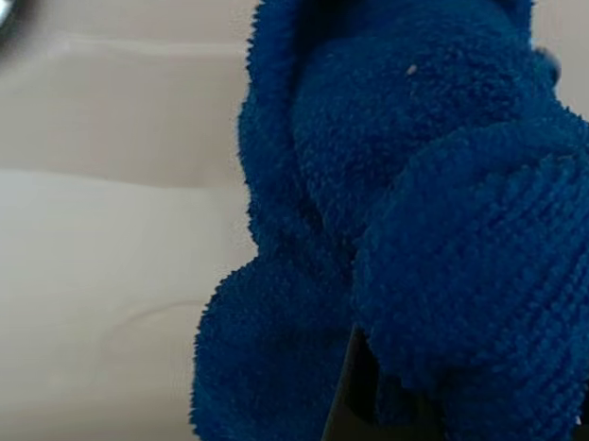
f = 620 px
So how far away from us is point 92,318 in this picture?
271 mm or so.
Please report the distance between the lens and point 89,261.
That's 274 mm.
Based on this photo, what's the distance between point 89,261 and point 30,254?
roughly 22 mm
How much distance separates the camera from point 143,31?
It's about 283 mm away.
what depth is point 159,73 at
I'd estimate 279 mm.
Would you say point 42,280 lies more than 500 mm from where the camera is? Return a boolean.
false
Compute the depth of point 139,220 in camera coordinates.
Roughly 277 mm from the viewpoint.
